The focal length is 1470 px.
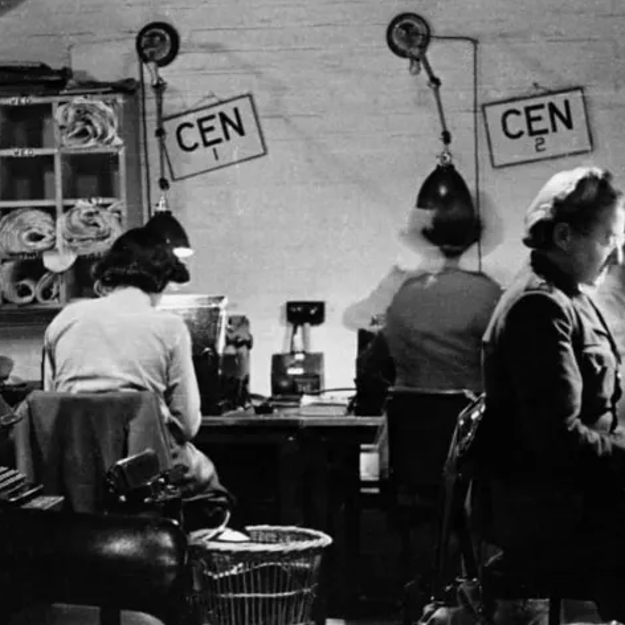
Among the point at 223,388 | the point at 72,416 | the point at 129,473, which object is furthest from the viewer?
the point at 223,388

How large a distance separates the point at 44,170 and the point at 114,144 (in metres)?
0.57

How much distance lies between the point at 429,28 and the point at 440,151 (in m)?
0.62

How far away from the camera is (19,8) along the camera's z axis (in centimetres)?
761

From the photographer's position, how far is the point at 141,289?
5556mm

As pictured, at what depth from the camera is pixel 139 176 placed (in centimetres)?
759

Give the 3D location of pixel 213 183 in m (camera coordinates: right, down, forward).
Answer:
(-0.51, -0.66, 7.54)

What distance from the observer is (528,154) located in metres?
7.36

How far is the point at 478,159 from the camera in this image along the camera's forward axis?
7.38m

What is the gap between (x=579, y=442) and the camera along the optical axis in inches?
136

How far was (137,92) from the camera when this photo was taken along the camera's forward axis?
753 centimetres

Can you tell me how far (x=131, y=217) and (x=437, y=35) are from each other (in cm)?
182

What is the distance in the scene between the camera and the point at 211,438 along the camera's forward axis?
640 centimetres

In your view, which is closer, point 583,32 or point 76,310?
point 76,310

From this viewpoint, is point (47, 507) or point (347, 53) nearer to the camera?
point (47, 507)

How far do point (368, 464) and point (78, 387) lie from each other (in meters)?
1.79

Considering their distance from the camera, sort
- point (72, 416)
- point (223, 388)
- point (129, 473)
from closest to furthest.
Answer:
point (129, 473)
point (72, 416)
point (223, 388)

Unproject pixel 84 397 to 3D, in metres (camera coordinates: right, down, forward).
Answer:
(-0.78, 0.29, 5.03)

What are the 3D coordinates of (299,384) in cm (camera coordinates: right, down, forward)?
(-6, 35, 717)

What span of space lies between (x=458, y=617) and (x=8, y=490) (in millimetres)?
1162

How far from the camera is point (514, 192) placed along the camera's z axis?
7.38 meters

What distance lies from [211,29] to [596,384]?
4377mm
